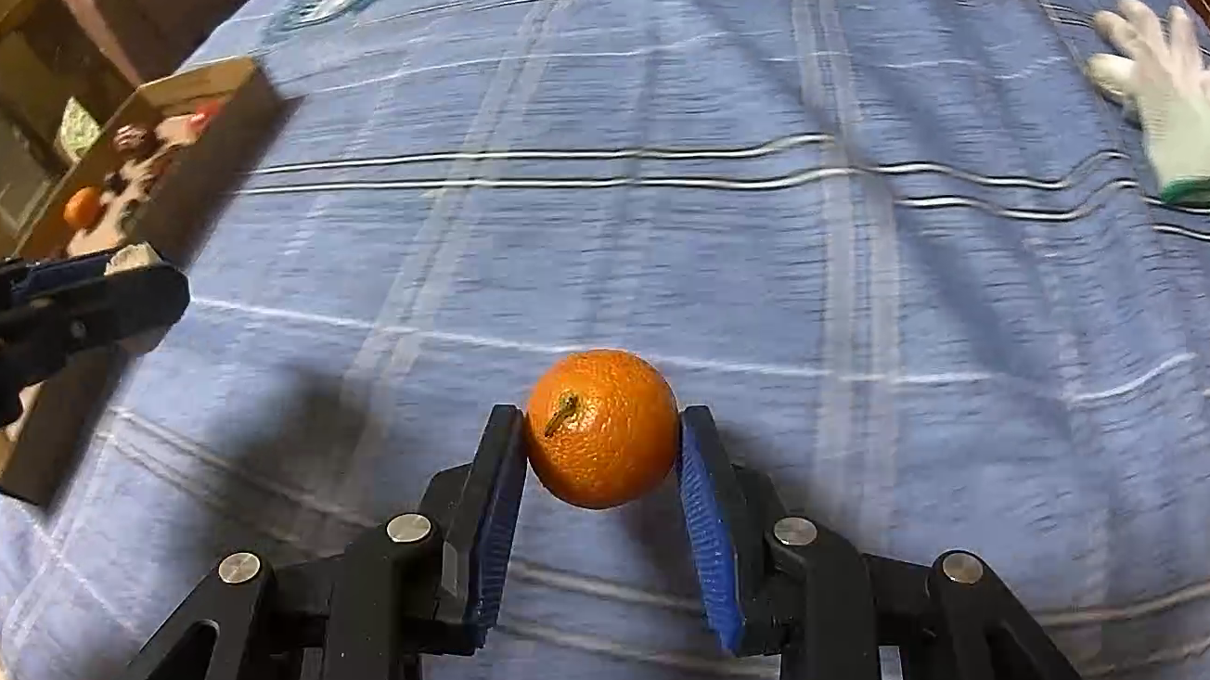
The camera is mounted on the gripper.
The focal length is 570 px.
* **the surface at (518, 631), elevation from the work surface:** 0.0 centimetres
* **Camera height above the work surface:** 15.0 centimetres
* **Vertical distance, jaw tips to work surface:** 2.6 centimetres
